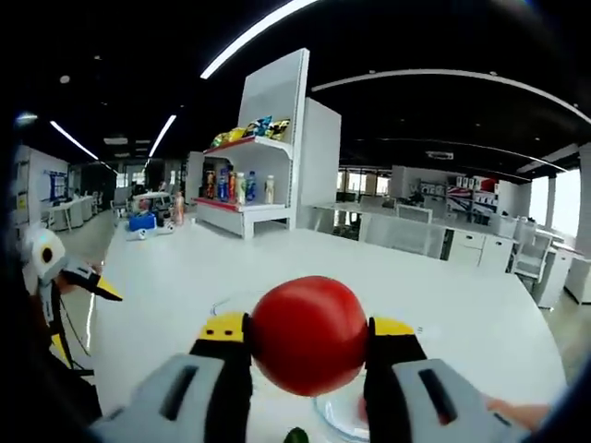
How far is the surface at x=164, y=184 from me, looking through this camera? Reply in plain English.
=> 18 ft from the camera.
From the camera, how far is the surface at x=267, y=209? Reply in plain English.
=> It's about 4 ft away.
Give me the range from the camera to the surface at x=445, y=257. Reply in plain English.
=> About 6 ft.
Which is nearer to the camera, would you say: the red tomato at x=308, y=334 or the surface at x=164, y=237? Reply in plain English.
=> The red tomato at x=308, y=334, I think.
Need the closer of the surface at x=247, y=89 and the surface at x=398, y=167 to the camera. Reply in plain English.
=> Looks like the surface at x=247, y=89.
